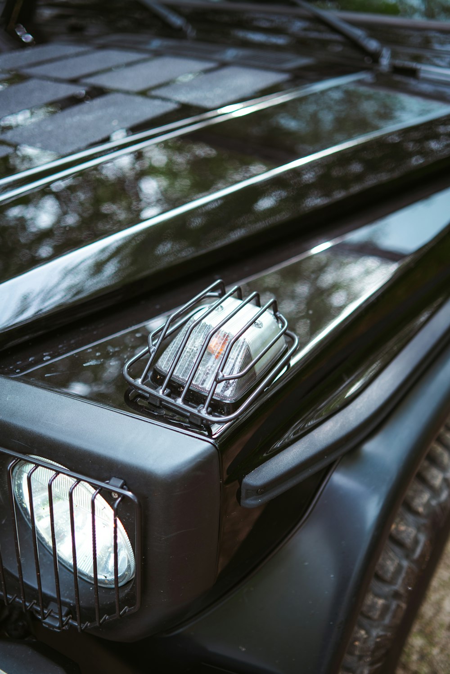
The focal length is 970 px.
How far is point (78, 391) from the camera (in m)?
1.09
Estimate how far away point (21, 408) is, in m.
1.07
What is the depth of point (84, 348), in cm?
116.2
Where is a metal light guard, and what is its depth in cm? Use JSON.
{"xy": [178, 323], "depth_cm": 112.4}
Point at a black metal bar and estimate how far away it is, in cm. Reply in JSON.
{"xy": [55, 551], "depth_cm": 107.5}
